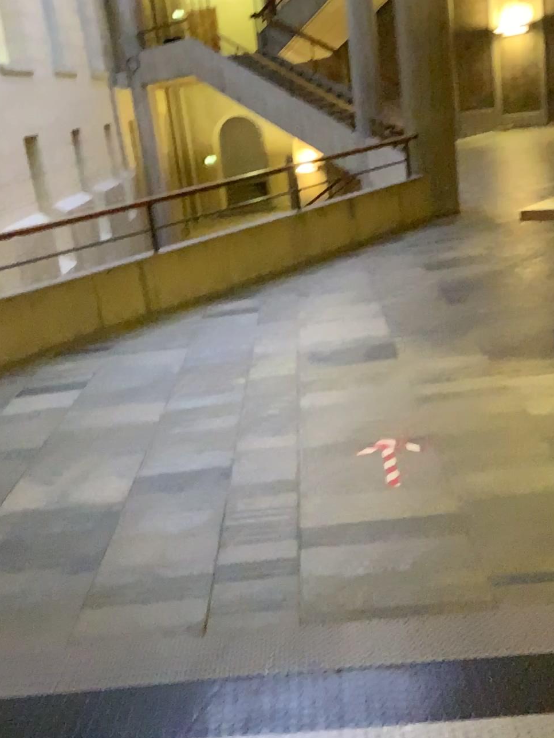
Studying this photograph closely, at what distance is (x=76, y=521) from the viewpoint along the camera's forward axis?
12.5 ft

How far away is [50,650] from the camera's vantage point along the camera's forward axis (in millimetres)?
2831

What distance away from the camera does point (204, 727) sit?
2.38 metres

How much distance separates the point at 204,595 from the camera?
3097mm

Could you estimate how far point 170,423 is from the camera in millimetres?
4784

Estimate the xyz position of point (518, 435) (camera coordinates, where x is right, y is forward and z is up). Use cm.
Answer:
(106, 409, -30)

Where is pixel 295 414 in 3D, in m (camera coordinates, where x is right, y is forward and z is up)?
(0.09, 4.65, -0.23)

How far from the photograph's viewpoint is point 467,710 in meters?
2.32

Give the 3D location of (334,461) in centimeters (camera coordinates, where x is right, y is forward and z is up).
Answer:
(25, 405, -41)

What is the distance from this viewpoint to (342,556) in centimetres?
324

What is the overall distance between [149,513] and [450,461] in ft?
4.23

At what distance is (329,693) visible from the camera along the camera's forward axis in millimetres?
2470

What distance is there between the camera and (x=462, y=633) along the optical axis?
8.81 ft
